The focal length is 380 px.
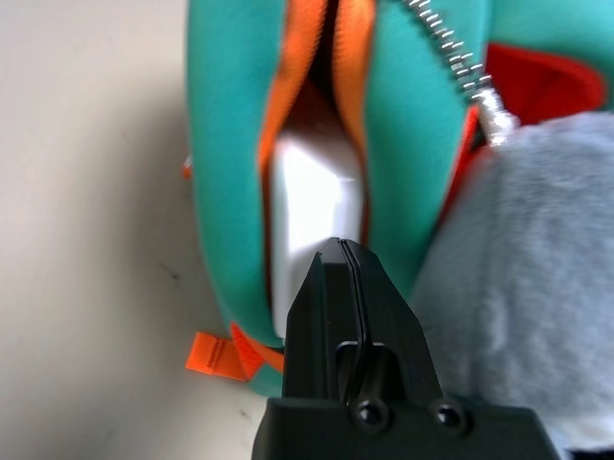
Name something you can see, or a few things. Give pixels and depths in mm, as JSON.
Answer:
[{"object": "flat white rounded pencil case", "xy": [311, 225], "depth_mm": 117}]

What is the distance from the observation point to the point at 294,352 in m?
0.082

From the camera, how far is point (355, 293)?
0.309 feet

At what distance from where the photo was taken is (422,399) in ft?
0.233

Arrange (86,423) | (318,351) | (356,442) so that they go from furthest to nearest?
1. (86,423)
2. (318,351)
3. (356,442)

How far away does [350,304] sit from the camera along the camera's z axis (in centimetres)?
9.1

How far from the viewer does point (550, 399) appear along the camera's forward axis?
0.082 meters

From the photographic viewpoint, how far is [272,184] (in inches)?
4.50

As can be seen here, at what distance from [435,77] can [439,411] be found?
7.9 cm

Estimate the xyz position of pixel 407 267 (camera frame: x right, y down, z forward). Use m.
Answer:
(0.032, 0.011, 0.120)

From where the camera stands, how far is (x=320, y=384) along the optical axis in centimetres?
7.3

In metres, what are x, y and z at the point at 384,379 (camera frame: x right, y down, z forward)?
(0.017, 0.032, 0.082)

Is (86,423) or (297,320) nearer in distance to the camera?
(297,320)

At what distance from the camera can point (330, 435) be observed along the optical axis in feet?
0.193

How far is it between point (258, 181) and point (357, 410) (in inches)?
2.91

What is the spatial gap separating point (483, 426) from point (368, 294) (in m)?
0.039

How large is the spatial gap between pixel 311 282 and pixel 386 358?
0.028m
